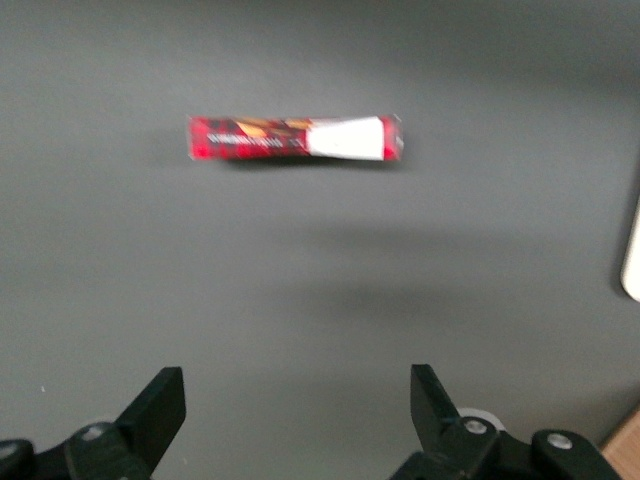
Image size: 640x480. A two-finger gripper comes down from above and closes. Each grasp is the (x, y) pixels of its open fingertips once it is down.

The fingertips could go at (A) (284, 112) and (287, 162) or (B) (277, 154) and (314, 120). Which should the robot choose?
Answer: A

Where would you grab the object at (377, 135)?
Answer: [[295, 111], [296, 163]]

